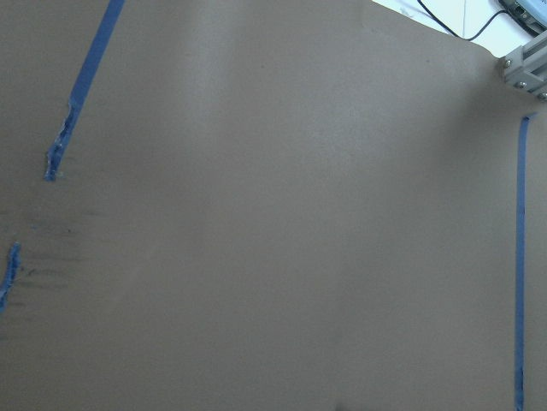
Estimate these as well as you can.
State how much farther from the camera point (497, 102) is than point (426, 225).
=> The camera's distance to point (497, 102) is greater than its distance to point (426, 225) by 6.3 centimetres.
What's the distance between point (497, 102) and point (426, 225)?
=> In the real scene, point (497, 102) and point (426, 225) are separated by 17.1 centimetres, point to point.
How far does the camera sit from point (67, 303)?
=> The z-distance from the camera to point (67, 303) is 24.8 centimetres.
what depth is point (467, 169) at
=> The camera is separated from point (467, 169) by 37.7 centimetres.
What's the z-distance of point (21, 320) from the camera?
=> The distance from the camera to point (21, 320) is 23.9 centimetres.
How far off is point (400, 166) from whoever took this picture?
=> The camera's distance to point (400, 166) comes out to 35.3 centimetres.
